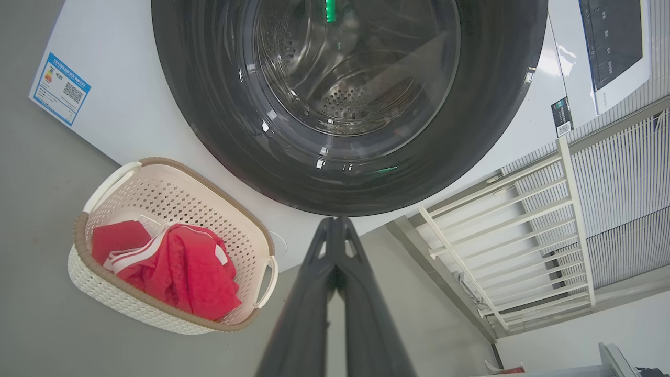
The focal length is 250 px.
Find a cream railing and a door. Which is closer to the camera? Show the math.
Cream railing: at (502, 246), depth ≈ 180.4 cm
Door: at (209, 131), depth ≈ 38.7 cm
Compare the depths: 38.7 < 180.4
Closer to the camera: door
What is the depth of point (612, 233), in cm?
167.3
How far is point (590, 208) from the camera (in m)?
1.569
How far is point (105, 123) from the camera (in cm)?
42.6
